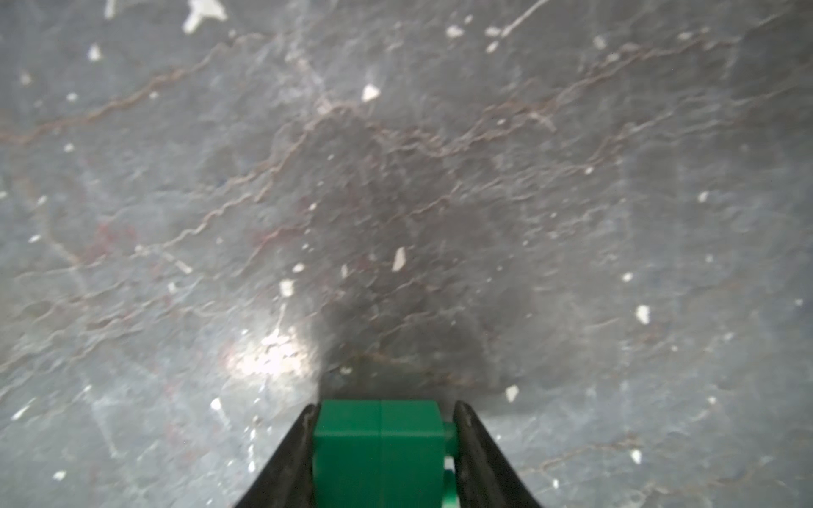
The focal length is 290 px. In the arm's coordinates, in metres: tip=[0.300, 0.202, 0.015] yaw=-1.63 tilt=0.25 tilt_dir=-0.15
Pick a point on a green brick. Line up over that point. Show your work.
Green brick: pixel (380, 443)
Spot straight below the gripper: (393, 416)
Error right in the picture ~ -0.003 m
Error up in the picture ~ 0.005 m, after correcting for the viewing angle (in raw pixels, the point is below the landing spot)
Picture right, in the arm's axes = (cos(yaw), sin(yaw)) = (cos(-1.63), sin(-1.63)) = (-0.059, -0.998)
Picture up, in the arm's axes = (-sin(yaw), cos(yaw)) = (0.998, -0.059)
Move = error right * picture right + error up * picture up = -0.003 * (-0.059, -0.998) + 0.005 * (0.998, -0.059) = (0.005, 0.003) m
Target = tip + move = (0.300, 0.202) + (0.005, 0.003) = (0.305, 0.205) m
Length of the move = sqrt(0.005**2 + 0.003**2) = 0.006 m
Already lined up (within 0.02 m)? 0.006 < 0.02, so yes
